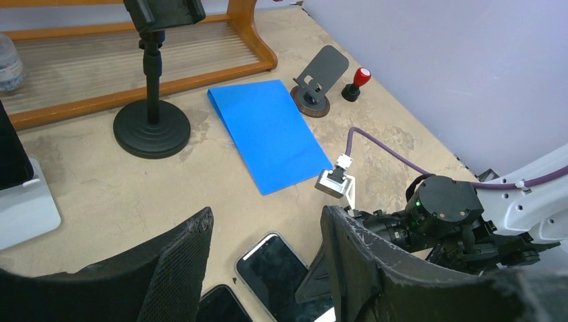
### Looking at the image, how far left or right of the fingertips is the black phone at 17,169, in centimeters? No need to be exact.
Left 28 centimeters.

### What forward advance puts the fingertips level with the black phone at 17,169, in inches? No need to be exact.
About 5 inches.

